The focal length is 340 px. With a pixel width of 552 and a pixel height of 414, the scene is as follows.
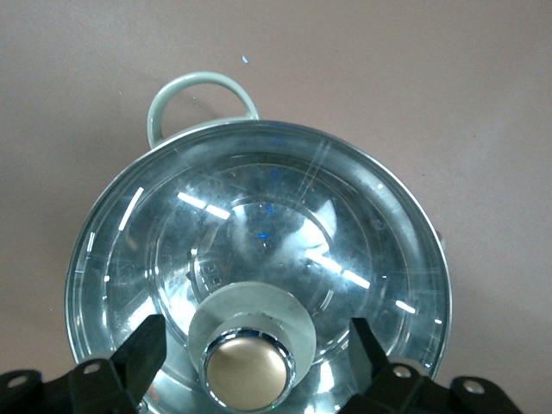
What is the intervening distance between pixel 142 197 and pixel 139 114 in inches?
5.94

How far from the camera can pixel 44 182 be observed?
1.091 ft

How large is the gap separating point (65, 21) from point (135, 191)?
0.23 meters

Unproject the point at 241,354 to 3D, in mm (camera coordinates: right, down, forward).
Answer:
(-17, 64, 148)

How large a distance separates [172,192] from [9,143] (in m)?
0.22

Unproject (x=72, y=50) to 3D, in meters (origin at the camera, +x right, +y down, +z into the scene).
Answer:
(-0.197, -0.153, 0.315)

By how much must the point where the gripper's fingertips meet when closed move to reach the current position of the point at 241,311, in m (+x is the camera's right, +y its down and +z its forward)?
(-0.008, -0.012, 0.001)

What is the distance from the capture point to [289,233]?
0.30 meters

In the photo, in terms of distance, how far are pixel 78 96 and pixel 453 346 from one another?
1.498 ft

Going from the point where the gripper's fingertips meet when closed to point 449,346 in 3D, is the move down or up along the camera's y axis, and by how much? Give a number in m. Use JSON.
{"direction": "down", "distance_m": 0.081}

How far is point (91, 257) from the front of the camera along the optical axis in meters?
0.21

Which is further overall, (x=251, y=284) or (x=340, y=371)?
(x=340, y=371)

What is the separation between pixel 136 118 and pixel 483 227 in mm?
360

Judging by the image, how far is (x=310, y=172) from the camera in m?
0.23

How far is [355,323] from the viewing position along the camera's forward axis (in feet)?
0.47

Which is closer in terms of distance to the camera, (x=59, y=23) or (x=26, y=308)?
(x=59, y=23)

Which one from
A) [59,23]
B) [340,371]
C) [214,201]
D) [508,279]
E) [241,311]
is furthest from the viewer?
[508,279]

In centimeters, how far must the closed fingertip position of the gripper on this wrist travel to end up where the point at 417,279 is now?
10.9

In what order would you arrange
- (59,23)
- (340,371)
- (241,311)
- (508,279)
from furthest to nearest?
(508,279)
(59,23)
(340,371)
(241,311)

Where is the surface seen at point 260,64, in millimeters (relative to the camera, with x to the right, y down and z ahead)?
(-18, -138, 315)

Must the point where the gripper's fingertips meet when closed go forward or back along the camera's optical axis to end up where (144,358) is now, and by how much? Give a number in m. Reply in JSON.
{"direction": "back", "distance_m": 0.036}

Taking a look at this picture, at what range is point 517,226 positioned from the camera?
0.33 metres

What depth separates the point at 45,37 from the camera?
31.4 centimetres

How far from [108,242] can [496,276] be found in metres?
0.36

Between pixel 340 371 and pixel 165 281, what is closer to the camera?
pixel 340 371

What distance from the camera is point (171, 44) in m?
0.31

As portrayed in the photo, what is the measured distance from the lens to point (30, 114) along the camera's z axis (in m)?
0.32
